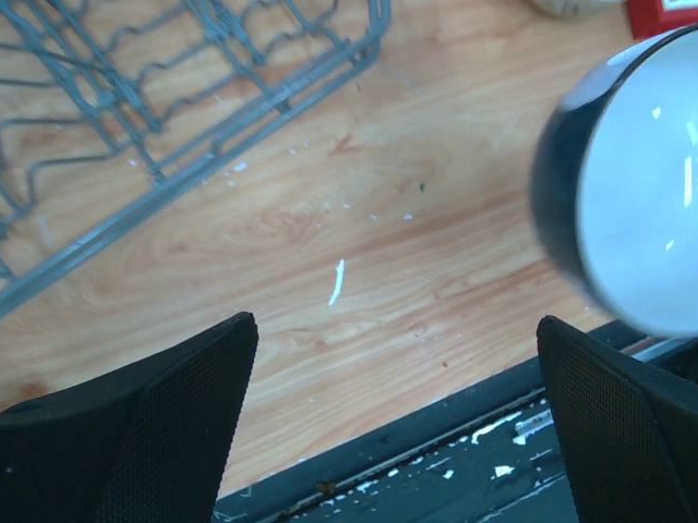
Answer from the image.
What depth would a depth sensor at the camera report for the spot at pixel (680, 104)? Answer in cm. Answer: It's roughly 17.3 centimetres from the lens.
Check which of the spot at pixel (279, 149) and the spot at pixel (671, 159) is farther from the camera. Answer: Looks like the spot at pixel (279, 149).
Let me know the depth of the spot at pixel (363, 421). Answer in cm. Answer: 34.3 centimetres, roughly.
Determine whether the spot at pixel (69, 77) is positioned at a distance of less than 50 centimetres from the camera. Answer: Yes.
